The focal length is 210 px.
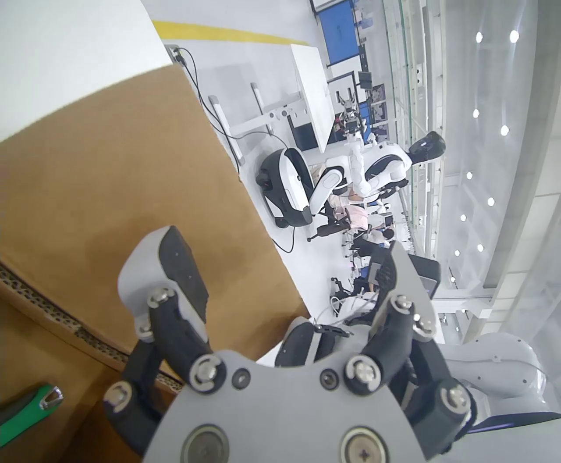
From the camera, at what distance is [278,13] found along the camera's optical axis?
2.690 m

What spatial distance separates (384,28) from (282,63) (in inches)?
159.13

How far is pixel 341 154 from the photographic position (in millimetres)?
1926

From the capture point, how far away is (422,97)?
507.3 cm

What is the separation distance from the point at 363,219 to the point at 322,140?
1581 mm

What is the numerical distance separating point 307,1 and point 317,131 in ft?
16.293

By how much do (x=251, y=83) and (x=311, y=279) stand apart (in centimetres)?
229.8

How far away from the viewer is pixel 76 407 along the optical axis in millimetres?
199

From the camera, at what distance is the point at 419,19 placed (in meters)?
4.250

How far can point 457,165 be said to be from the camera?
5429 millimetres

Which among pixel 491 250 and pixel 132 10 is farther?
pixel 491 250

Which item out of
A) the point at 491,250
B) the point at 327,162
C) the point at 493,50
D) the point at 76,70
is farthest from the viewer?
the point at 491,250

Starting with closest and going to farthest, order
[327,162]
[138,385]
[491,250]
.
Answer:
[138,385], [327,162], [491,250]

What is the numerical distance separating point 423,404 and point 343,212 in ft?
8.526

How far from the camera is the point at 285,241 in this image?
2.223m

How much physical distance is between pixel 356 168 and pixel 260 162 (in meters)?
0.849

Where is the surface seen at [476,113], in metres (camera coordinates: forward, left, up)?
(4.697, -4.585, 2.839)

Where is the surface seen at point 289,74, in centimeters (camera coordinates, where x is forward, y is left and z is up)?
(281.1, -3.3, 215.5)

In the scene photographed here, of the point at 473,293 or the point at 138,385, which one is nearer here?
the point at 138,385

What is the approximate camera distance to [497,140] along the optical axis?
4.391m

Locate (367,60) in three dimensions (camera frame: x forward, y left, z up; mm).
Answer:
(5098, -2047, 4335)

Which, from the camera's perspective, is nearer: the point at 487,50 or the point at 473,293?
the point at 487,50

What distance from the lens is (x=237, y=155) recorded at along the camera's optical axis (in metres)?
1.489
